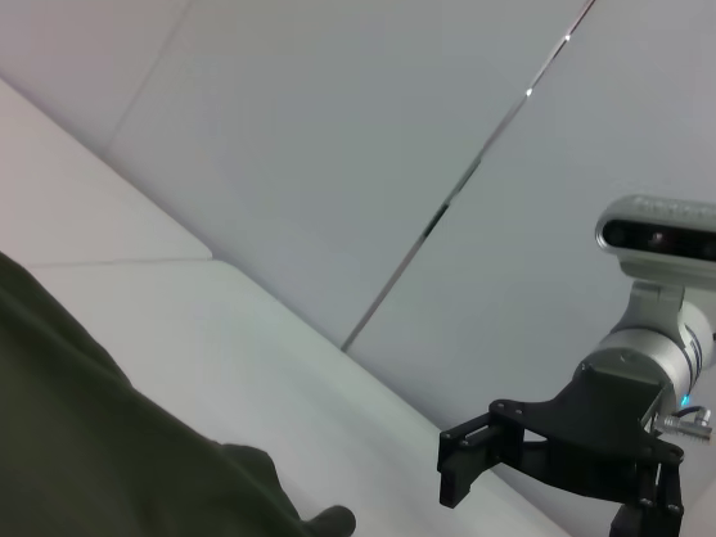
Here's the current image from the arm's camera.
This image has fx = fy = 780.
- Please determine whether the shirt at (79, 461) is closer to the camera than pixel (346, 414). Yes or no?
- Yes
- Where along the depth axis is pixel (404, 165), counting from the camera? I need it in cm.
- Approx. 83.9 centimeters
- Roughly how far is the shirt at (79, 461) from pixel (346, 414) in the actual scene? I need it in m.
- Approx. 0.326 meters
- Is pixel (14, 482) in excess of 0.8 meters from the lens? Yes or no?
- No
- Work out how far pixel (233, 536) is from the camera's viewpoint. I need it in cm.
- Approx. 41.5 centimeters
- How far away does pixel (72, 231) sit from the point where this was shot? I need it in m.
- Approx. 0.691 meters
